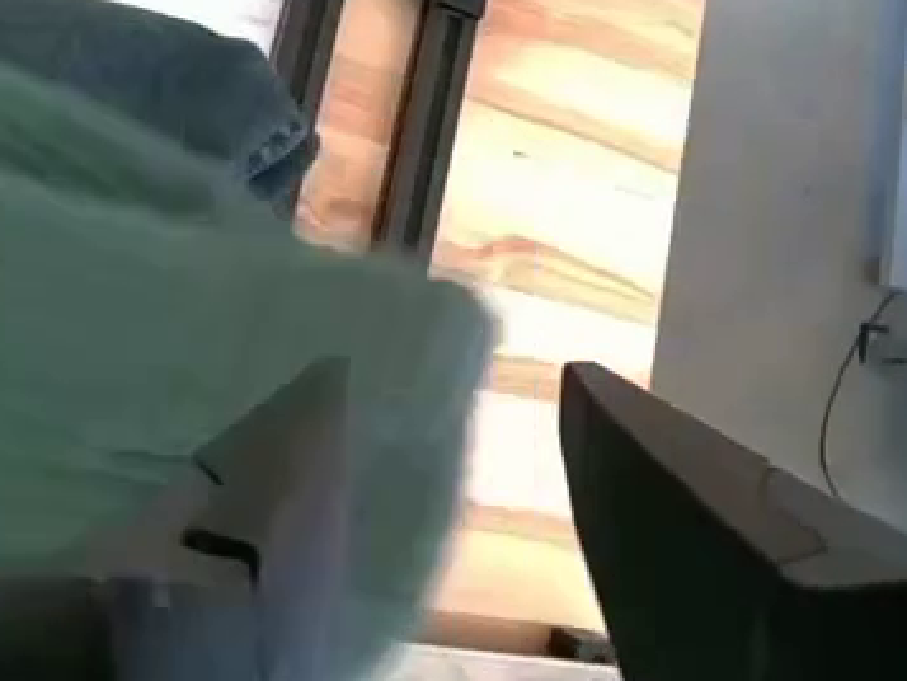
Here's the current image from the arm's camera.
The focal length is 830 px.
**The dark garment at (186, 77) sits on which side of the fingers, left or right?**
left

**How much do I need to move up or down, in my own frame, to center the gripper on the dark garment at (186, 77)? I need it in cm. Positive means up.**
1.6

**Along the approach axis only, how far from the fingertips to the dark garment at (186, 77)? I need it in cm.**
17.6

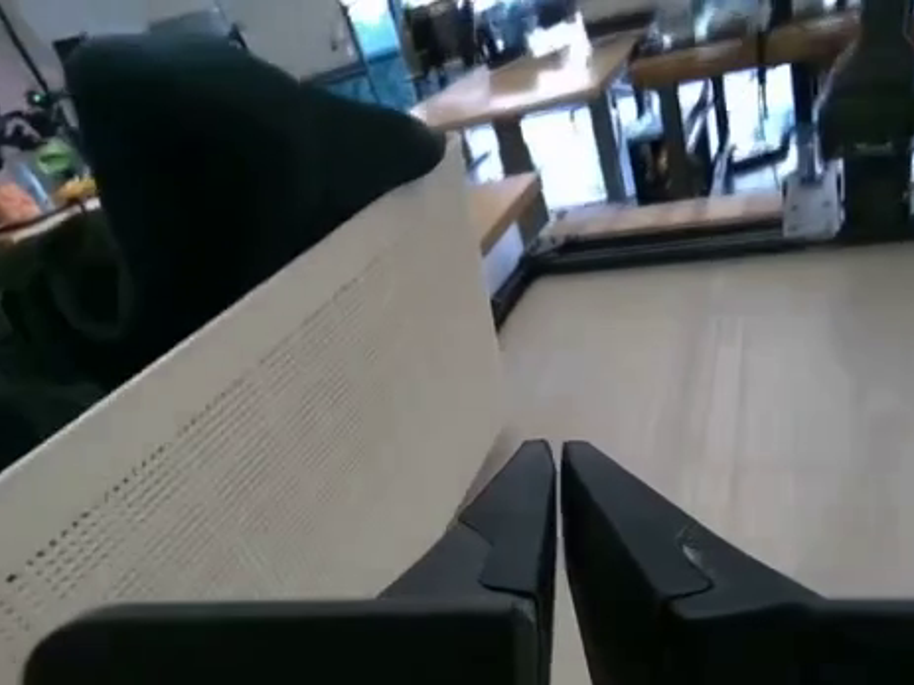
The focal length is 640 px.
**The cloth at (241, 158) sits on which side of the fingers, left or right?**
left

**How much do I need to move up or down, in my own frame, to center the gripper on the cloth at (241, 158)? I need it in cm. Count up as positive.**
4.4

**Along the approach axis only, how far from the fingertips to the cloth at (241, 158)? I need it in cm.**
19.2

